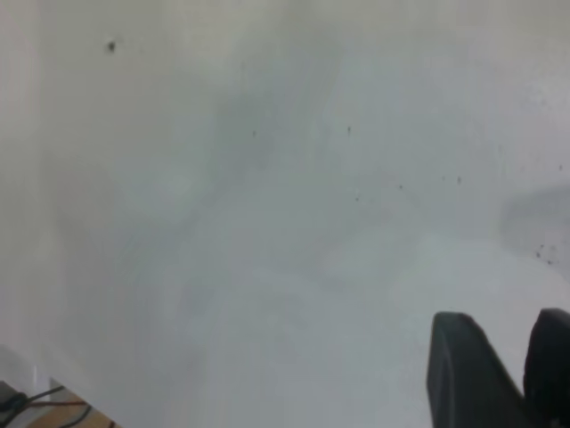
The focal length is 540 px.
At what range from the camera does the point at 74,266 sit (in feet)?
1.084

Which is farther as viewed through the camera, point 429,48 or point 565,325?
point 429,48

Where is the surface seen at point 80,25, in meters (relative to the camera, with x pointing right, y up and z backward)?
(-0.100, 0.097, -0.274)

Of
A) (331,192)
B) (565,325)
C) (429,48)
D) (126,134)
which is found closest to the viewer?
(565,325)

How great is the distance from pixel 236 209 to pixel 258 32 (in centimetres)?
8.0

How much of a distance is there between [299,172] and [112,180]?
0.377 ft

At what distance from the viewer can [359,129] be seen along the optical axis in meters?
0.215

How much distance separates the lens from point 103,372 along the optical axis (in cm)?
34.5

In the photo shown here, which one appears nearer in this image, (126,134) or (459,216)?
(459,216)

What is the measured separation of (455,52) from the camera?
0.190 meters

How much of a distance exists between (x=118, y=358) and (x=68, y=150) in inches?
5.06

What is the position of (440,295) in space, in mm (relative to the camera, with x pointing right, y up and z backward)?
(64, -31, -218)

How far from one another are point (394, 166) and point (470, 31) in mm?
54

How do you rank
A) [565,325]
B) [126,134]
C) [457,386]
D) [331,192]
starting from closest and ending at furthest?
[457,386], [565,325], [331,192], [126,134]

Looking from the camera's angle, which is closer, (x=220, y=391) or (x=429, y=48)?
(x=429, y=48)

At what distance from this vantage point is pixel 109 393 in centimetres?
34.9

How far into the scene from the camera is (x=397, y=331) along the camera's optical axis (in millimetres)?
232

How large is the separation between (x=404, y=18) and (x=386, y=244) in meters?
0.087

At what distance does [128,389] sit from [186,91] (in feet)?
0.629

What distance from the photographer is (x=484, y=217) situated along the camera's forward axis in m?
0.201

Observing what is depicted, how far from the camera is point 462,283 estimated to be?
212 millimetres

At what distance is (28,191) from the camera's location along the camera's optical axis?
0.332m

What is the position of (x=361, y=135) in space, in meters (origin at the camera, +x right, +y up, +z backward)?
(0.032, 0.033, -0.216)
